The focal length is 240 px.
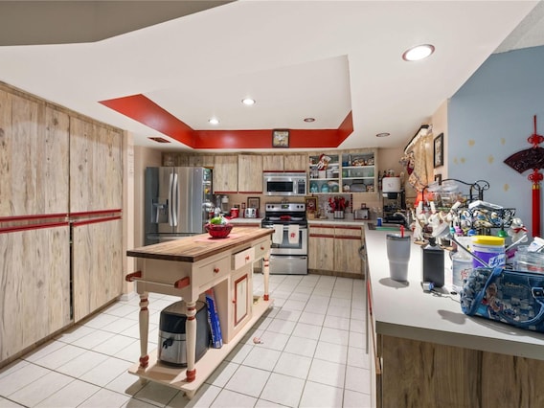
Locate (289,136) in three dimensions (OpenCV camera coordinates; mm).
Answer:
(301, -1146, 4120)

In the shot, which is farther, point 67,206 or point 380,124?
point 380,124

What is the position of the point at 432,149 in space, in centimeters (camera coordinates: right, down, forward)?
(159, -54, 238)

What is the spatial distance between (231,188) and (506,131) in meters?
3.76

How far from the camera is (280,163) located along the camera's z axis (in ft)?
14.7

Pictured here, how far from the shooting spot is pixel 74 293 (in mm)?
2426

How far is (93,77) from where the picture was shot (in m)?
1.74

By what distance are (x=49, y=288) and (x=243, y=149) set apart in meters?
3.09

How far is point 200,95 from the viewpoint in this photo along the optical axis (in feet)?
8.98

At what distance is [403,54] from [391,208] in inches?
128

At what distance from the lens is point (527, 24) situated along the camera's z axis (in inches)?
61.2

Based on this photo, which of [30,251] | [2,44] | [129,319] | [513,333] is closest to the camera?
[513,333]

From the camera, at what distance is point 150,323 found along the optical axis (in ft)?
8.37

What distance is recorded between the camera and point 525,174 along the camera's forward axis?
1810mm

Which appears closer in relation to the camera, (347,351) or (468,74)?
(468,74)

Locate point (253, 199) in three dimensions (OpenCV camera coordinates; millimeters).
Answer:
(-375, -88, 4905)

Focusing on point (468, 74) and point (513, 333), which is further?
point (468, 74)

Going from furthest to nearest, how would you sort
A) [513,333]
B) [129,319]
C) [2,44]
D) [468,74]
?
1. [129,319]
2. [468,74]
3. [2,44]
4. [513,333]

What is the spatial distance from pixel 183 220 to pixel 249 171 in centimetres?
145

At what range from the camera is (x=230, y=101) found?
9.50 feet

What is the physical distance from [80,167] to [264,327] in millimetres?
2479

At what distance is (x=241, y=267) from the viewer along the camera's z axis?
221cm

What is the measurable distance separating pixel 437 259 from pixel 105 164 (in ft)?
10.6
